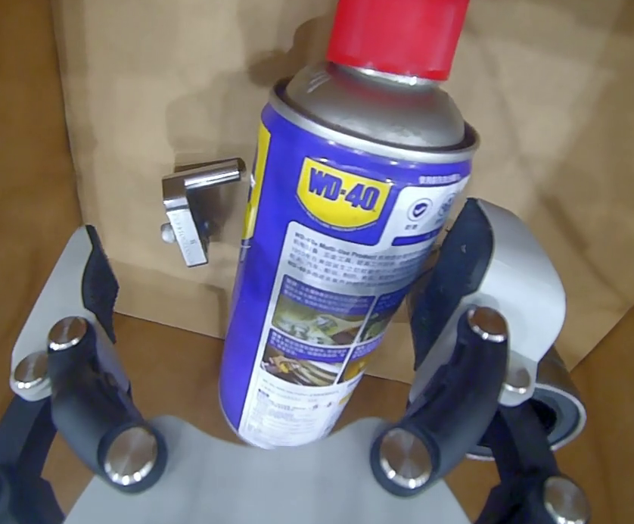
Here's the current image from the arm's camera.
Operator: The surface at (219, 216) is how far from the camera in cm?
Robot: ~17.4 centimeters.
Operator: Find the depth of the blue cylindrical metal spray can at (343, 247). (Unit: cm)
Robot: ~9.7 centimeters.
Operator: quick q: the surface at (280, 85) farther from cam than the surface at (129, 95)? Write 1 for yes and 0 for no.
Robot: 0
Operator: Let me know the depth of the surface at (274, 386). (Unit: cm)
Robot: ~13.8 centimeters.
